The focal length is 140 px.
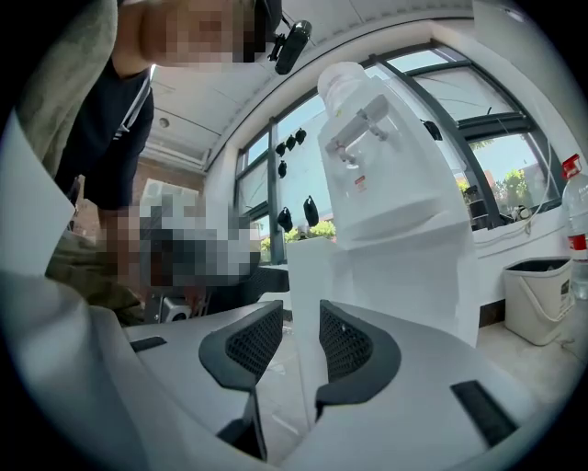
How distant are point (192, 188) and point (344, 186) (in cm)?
327.6

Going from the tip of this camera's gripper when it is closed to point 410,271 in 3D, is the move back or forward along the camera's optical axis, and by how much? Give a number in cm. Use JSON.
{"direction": "forward", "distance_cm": 10.4}

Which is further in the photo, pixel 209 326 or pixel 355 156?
pixel 355 156

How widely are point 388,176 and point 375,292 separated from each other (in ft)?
0.867

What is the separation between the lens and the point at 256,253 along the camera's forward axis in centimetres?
8.4

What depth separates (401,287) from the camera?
22.1 centimetres

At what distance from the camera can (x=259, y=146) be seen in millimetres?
1993

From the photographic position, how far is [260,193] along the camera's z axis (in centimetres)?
168.1

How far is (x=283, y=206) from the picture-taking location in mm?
1455

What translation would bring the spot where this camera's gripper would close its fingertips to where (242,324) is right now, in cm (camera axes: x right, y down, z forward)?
(-2.7, -0.2, -3.8)

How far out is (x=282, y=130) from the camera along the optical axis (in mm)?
1673

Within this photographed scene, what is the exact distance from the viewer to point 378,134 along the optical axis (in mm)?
275

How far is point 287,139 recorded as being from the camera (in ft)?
5.139

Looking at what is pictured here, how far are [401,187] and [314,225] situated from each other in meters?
0.947

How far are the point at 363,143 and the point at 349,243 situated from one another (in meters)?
0.279

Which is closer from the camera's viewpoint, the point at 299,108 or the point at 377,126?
the point at 377,126

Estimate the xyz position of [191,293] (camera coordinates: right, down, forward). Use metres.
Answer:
(-0.124, 0.066, 0.127)

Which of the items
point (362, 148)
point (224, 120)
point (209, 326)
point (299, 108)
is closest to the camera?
point (209, 326)

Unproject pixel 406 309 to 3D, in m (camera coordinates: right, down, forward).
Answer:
(0.200, 0.140, 0.208)

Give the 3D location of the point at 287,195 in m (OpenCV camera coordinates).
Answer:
(-0.145, -0.427, 1.440)

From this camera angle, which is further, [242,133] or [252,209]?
[242,133]

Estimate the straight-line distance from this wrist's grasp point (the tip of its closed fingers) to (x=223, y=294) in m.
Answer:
0.088

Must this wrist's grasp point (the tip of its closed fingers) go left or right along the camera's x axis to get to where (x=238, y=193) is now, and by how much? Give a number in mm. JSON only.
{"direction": "left", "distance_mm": 1007}

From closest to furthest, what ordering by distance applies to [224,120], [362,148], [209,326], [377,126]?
1. [209,326]
2. [377,126]
3. [362,148]
4. [224,120]

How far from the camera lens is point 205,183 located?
8.636 feet

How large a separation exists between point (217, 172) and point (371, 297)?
110.71 inches

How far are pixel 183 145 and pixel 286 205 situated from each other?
2.862 meters
